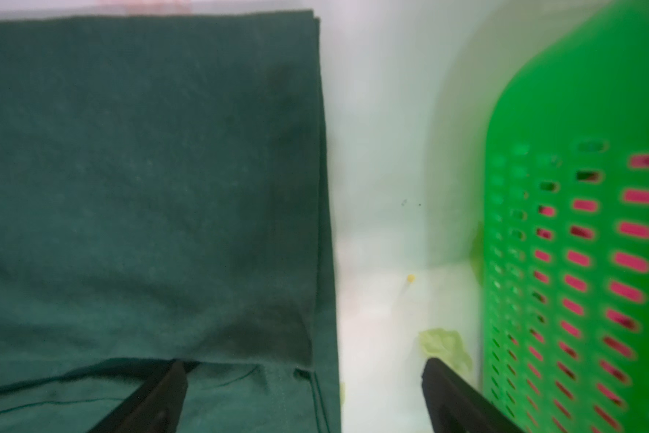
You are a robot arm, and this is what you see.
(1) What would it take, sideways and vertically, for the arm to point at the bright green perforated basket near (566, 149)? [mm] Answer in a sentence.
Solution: Lining the jaws up with the bright green perforated basket near (566, 149) requires a translation of 78 millimeters to the right and 74 millimeters up.
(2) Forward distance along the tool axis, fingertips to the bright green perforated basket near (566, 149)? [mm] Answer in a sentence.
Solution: Depth-wise, along the approach, the bright green perforated basket near (566, 149) lies in front of the fingers by 13 millimeters.
